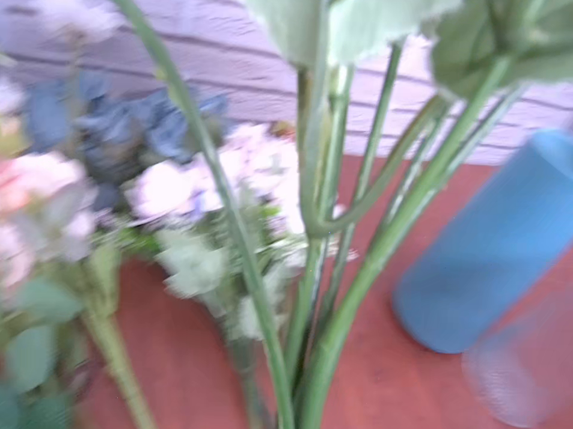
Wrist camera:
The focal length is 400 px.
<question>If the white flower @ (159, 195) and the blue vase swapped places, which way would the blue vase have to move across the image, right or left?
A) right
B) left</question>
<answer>B) left</answer>
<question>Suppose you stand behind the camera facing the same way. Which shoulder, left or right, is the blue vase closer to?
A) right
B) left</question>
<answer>A) right</answer>
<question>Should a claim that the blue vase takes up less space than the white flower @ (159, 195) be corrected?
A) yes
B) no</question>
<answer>A) yes</answer>
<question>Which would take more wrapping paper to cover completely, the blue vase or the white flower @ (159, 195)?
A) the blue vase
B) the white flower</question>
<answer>A) the blue vase</answer>
